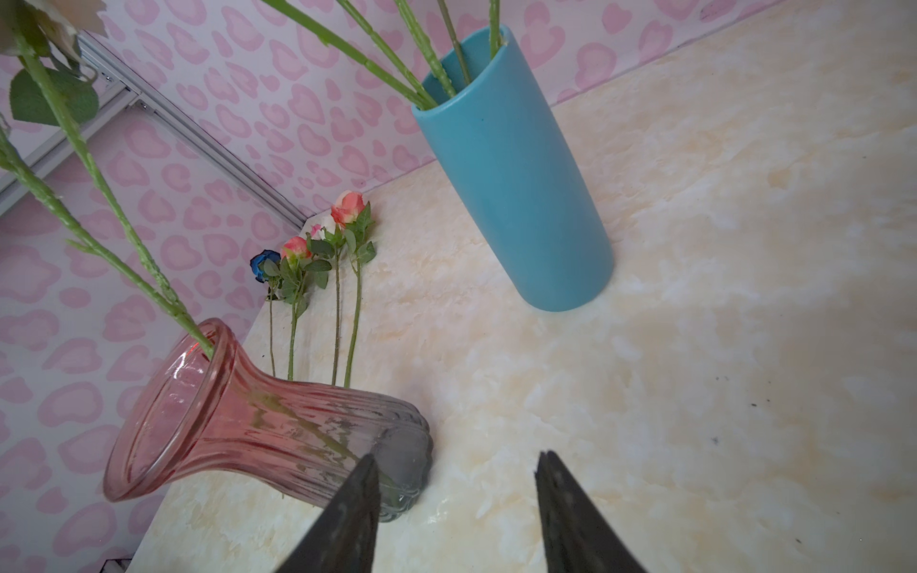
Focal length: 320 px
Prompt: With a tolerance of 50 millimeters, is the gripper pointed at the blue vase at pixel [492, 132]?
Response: nope

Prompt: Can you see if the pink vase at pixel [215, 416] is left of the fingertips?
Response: yep

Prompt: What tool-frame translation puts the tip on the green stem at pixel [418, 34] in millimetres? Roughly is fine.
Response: Shift 20 millimeters left, 130 millimeters up and 187 millimeters forward.

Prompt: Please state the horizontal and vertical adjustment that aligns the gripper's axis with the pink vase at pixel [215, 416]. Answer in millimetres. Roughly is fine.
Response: The alignment correction needed for the pink vase at pixel [215, 416] in the gripper's own frame is 129 millimeters left and 49 millimeters down.

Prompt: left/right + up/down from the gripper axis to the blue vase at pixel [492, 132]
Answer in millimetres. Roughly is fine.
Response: The alignment correction needed for the blue vase at pixel [492, 132] in the end effector's frame is 24 millimeters right and 79 millimeters up.

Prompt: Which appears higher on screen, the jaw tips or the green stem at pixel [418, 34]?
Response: In the photo, the green stem at pixel [418, 34] appears higher than the jaw tips.

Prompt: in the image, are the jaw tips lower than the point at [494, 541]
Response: Nope.

